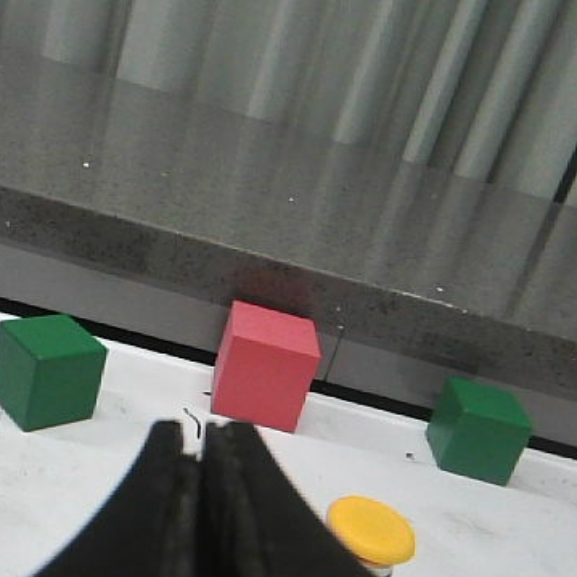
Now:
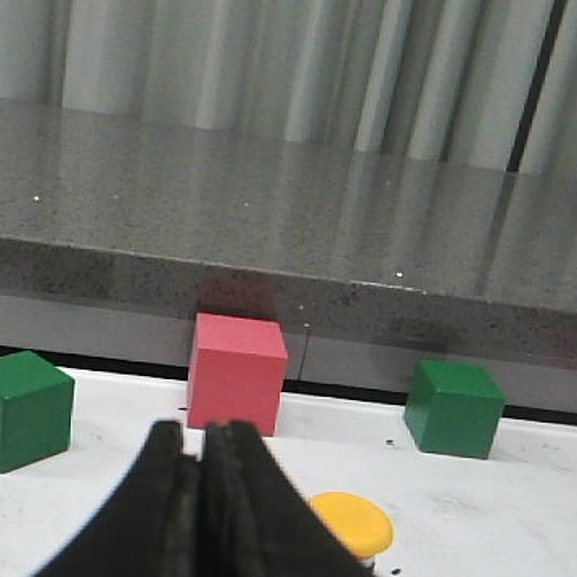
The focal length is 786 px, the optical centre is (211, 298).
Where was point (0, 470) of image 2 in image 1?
[25, 428]
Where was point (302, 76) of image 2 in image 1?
[360, 78]
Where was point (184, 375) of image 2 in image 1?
[212, 360]
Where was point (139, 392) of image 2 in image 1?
[166, 371]
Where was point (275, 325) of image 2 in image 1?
[310, 323]
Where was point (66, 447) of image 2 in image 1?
[91, 415]
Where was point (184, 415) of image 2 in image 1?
[207, 402]
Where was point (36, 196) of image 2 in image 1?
[86, 163]
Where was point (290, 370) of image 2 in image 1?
[319, 370]
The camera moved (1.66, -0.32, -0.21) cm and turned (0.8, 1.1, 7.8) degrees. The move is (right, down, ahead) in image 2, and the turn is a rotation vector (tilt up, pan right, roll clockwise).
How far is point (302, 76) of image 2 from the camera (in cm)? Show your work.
In image 1: (360, 78)
Lens distortion: small
Without the rotation = (360, 78) rotated by (-0.8, -1.1, -7.8) degrees = (314, 73)
Shift in x = 314 - 302 = 12 px
Pixels from centre = 314 - 211 = 103 px
Depth = (focal length * move right - pixels from centre * move ahead) / shift = (786 * 1.66 - 103 * (-0.21)) / 12 = (1304.76 - (-21.63)) / 12 = 1326.39 / 12 = 110.5 cm
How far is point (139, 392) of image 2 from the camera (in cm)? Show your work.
In image 1: (166, 371)
Lens distortion: small
Without the rotation = (166, 371) rotated by (-0.8, -1.1, -7.8) degrees = (162, 389)
Shift in x = 162 - 139 = 23 px
Pixels from centre = 162 - 211 = -49 px
Depth = (focal length * move right - pixels from centre * move ahead) / shift = (786 * 1.66 - (-49) * (-0.21)) / 23 = (1304.76 - 10.29) / 23 = 1294.47 / 23 = 56.3 cm
